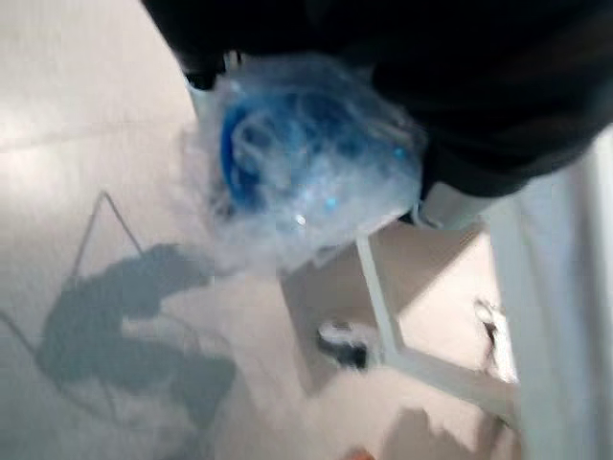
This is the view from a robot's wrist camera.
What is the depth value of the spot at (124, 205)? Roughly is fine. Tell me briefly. Maybe 49 cm.
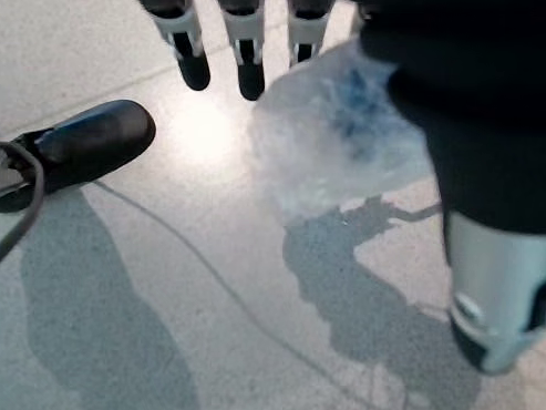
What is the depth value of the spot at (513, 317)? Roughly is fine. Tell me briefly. Maybe 8 cm.
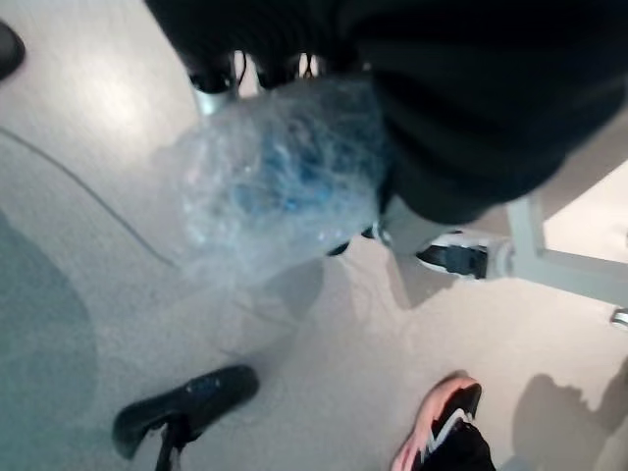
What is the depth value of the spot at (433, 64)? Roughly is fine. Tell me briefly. Maybe 9 cm.
